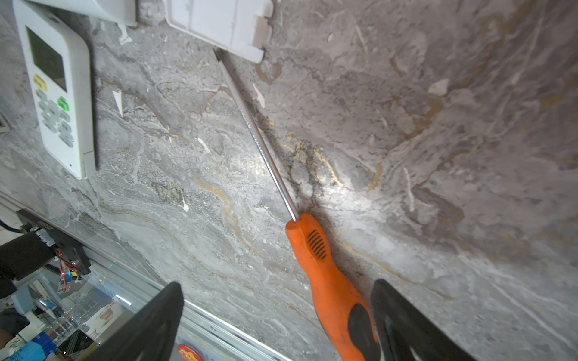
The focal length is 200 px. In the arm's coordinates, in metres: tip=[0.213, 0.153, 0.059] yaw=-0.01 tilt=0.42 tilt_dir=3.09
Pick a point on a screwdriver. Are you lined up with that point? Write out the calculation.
Screwdriver: pixel (325, 272)
Spot straight below the gripper: (293, 249)
Offset right in the picture ≈ 0.019 m
Offset up in the picture ≈ -0.012 m
Picture right, in the arm's axes = (cos(yaw), sin(yaw)) = (cos(-0.01), sin(-0.01)) = (1.000, -0.010)
Picture up, in the arm's axes = (-sin(yaw), cos(yaw)) = (0.010, 1.000)
Move = offset right × picture right + offset up × picture up = 0.019 × (1.000, -0.010) + (-0.012) × (0.010, 1.000) = (0.019, -0.012) m
Goal = tip + move = (0.213, 0.153) + (0.019, -0.012) = (0.232, 0.141) m
Length of the move = √(0.019² + (-0.012)²) = 0.022 m
Lined up (within 0.02 m)? 0.022 ≥ 0.02, so no
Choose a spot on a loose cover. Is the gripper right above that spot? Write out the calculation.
Loose cover: pixel (219, 25)
Spot straight below the gripper: (293, 249)
Offset right in the picture ≈ -0.050 m
Offset up in the picture ≈ 0.107 m
Picture right, in the arm's axes = (cos(yaw), sin(yaw)) = (cos(-0.01), sin(-0.01)) = (1.000, -0.010)
Picture up, in the arm's axes = (-sin(yaw), cos(yaw)) = (0.010, 1.000)
Move = offset right × picture right + offset up × picture up = -0.050 × (1.000, -0.010) + 0.107 × (0.010, 1.000) = (-0.049, 0.107) m
Goal = tip + move = (0.213, 0.153) + (-0.049, 0.107) = (0.164, 0.260) m
Length of the move = √((-0.049)² + 0.107²) = 0.118 m
Lined up (within 0.02 m)? 0.118 ≥ 0.02, so no
